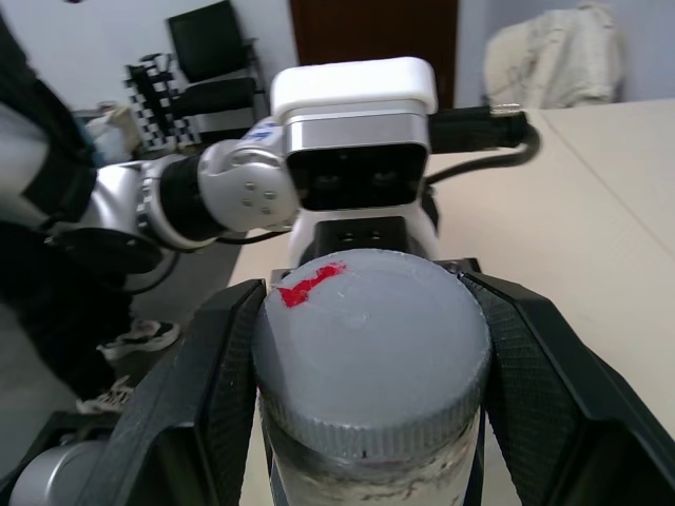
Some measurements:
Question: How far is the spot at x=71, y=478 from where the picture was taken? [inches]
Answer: ~12.5 inches

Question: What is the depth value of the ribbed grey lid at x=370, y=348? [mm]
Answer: ~76 millimeters

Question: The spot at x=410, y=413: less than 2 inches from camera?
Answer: no

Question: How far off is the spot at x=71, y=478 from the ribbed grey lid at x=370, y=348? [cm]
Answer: ~35.2 centimeters

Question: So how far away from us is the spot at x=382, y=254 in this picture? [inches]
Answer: ~3.8 inches

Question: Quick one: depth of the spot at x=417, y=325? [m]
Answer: ~0.079 meters

